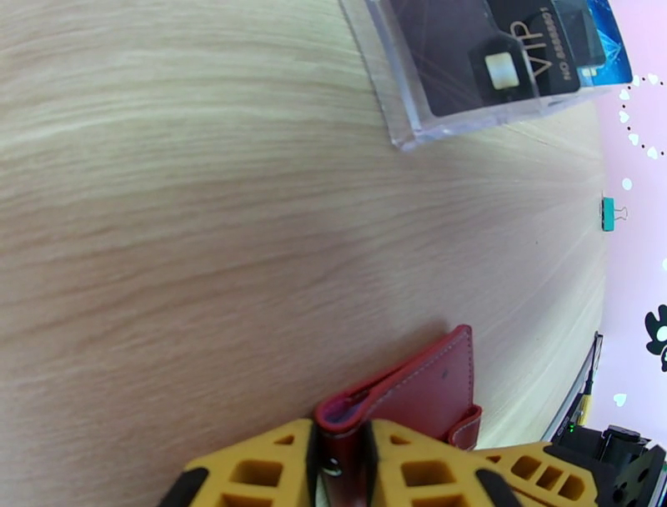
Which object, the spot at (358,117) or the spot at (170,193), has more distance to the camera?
The spot at (358,117)
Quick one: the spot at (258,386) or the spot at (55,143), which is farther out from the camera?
The spot at (258,386)
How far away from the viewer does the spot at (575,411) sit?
14.7 in
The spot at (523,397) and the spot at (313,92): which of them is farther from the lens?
The spot at (523,397)
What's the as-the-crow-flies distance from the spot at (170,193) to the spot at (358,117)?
2.3 in
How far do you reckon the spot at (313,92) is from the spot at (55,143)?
2.6 in
